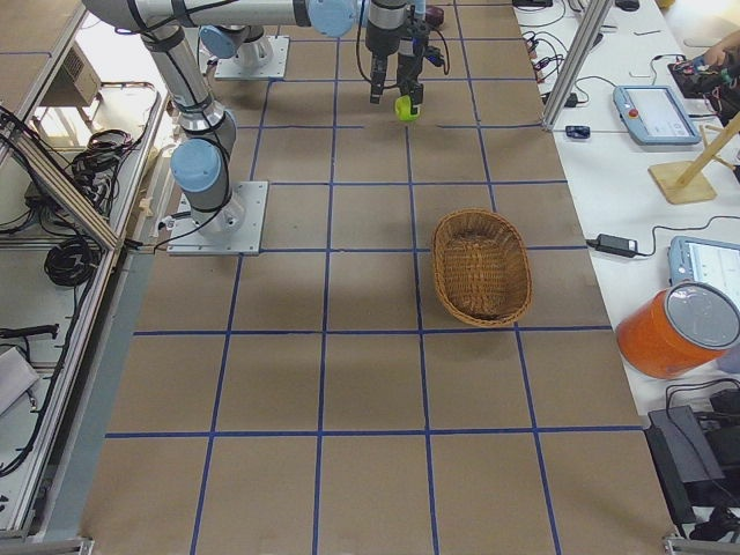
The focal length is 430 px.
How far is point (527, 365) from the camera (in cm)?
101.9
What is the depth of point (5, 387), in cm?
161.1
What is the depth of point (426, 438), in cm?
93.9
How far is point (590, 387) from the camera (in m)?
0.991
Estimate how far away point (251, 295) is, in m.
1.118
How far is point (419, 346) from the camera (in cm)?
104.7
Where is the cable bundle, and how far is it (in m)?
(72, 261), 1.988 m
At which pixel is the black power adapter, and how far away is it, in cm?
(602, 242), 126.1 cm
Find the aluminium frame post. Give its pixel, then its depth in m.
(586, 37), 1.133 m
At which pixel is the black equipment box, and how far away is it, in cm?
(696, 453), 90.2 cm
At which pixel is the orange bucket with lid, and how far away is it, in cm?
(680, 328), 91.9 cm
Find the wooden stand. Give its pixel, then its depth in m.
(686, 180), 1.362 m
